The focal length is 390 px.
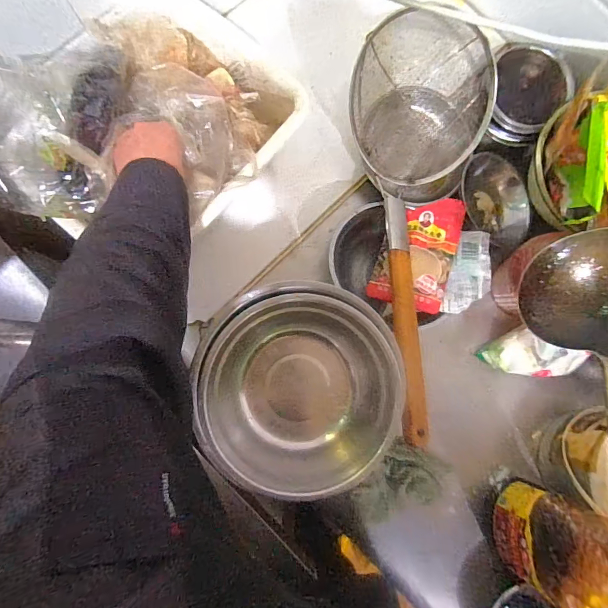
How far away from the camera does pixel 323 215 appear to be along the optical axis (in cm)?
70.2

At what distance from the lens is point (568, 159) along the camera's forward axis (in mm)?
592

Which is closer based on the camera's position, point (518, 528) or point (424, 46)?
point (518, 528)

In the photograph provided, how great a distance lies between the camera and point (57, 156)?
46.8 cm

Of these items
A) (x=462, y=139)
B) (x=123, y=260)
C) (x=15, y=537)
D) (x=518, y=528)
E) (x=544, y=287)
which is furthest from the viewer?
(x=462, y=139)

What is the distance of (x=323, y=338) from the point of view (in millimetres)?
521

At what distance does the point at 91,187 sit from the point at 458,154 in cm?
59.0

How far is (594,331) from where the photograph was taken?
37.5 centimetres

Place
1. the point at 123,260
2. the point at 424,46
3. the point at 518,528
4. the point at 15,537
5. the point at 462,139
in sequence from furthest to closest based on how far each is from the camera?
the point at 462,139, the point at 424,46, the point at 518,528, the point at 123,260, the point at 15,537

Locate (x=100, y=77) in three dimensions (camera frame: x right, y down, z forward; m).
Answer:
(-0.243, -0.270, 0.468)

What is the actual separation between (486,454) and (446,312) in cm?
26.7

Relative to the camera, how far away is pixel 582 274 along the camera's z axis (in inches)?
15.37

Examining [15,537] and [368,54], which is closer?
[15,537]

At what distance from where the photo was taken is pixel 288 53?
28.38 inches

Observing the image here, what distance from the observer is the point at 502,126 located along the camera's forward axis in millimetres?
682

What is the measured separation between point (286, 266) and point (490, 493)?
0.510 m

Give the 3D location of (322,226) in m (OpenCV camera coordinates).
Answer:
(0.033, -0.139, 0.699)

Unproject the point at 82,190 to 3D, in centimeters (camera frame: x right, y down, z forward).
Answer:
(-27.7, -14.2, 49.0)

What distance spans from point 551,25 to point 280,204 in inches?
21.80

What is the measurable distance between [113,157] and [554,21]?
74.5 centimetres

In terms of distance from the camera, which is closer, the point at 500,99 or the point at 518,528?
the point at 518,528

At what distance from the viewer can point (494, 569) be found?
627 mm

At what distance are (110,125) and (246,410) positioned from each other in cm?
40.0
